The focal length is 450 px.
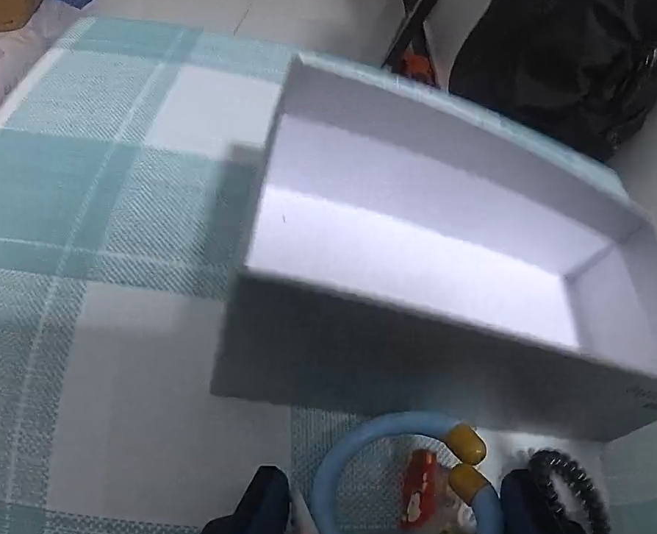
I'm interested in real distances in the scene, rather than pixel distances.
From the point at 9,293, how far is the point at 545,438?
21.0 cm

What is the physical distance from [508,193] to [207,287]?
128mm

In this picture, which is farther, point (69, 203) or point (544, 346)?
point (69, 203)

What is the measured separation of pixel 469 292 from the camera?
192 millimetres

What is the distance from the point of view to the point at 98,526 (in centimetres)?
9.7

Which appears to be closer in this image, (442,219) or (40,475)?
(40,475)

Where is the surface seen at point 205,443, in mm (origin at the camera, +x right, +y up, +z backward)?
(-37, -49, -122)

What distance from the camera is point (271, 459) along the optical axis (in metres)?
0.125

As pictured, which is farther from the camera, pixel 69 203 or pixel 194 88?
pixel 194 88

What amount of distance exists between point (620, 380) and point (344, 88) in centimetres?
13.4

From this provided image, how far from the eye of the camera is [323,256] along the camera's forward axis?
0.578 ft

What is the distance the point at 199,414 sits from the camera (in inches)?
4.97

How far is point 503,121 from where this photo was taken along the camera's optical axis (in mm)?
315

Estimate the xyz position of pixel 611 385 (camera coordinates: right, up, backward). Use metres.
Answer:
(0.089, -0.034, -0.118)

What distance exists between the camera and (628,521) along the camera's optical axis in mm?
147

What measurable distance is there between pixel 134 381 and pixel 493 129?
0.154 metres

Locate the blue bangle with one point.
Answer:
[408,517]

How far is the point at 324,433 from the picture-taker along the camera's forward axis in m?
0.135

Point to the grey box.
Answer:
(430,351)
